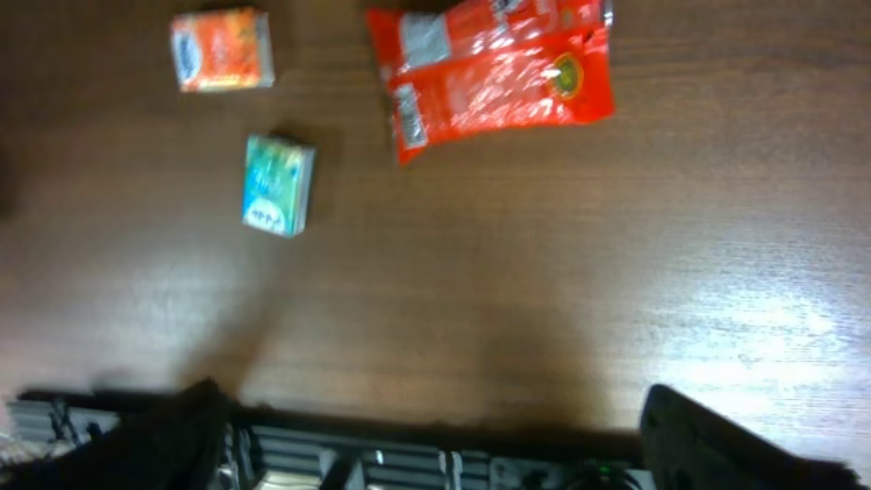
Of the two candidates, the red bag near [493, 71] and the black rail near [436, 456], the one nearest the TCP is the red bag.
